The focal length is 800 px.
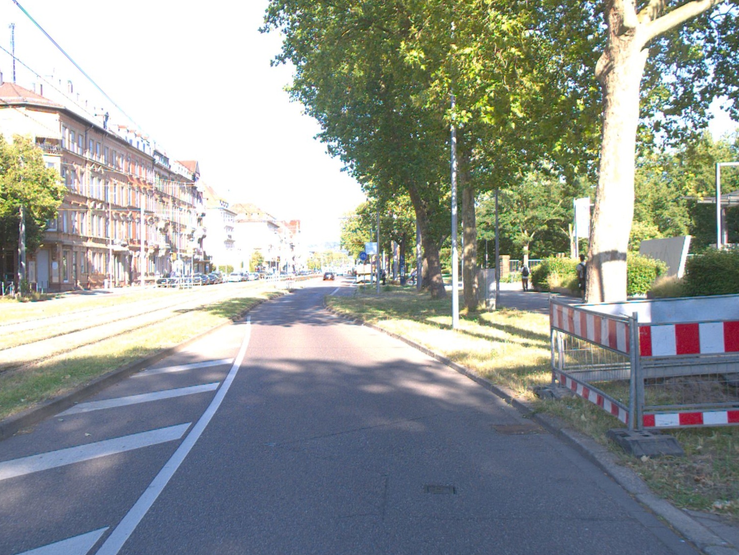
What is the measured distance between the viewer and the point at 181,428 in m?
8.27

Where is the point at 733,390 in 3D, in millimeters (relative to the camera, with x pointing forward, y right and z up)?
(9320, 4177, -1232)

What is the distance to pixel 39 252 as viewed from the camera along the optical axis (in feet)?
227

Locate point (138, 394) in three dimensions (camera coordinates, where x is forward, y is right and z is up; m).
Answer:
(10.77, -3.14, -1.52)

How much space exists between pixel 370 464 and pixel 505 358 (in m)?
6.62

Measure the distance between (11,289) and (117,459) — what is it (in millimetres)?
59863

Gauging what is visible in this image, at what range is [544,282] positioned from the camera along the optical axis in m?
43.1

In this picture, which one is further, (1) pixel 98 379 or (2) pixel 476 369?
(2) pixel 476 369

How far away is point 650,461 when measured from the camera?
20.9ft

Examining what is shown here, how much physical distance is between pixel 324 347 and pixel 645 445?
1237 cm

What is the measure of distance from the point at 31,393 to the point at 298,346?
9.10 meters

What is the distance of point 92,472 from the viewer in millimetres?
6395

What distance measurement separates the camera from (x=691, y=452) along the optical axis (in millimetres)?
6516

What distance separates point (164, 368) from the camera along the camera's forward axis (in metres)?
14.0

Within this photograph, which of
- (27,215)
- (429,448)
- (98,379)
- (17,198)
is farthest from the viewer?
(27,215)

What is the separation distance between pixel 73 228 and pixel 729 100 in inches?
2649

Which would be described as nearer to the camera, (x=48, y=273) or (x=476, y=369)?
(x=476, y=369)

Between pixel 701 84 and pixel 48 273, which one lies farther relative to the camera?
pixel 48 273

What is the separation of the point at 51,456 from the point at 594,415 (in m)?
5.16

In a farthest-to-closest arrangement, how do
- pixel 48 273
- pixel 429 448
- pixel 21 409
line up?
pixel 48 273 → pixel 21 409 → pixel 429 448

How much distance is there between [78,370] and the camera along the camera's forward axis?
12290 mm

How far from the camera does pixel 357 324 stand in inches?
1108

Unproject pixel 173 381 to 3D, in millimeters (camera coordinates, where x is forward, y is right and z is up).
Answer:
(12231, -3041, -1532)
